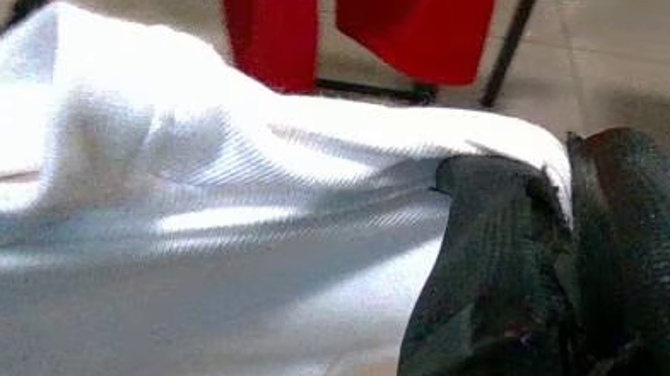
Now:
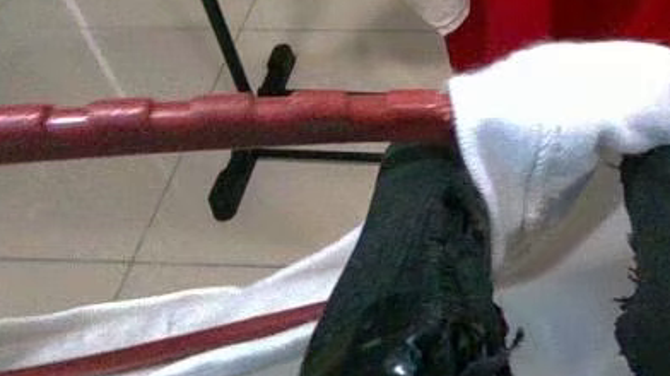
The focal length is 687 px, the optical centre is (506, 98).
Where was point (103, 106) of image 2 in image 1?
out of view
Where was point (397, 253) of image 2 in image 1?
on the gripper
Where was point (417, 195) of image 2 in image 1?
on the gripper
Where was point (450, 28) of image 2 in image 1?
out of view
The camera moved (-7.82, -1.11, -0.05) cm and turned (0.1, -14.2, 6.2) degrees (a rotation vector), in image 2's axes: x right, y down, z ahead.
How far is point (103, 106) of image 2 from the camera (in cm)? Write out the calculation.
Same point in image 1: out of view, so can't triangulate
Depth by eye ≈ 9.5 cm
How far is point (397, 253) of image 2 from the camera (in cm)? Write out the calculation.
Same point in image 1: it moves with the camera, so can't triangulate
Depth by eye ≈ 6.6 cm
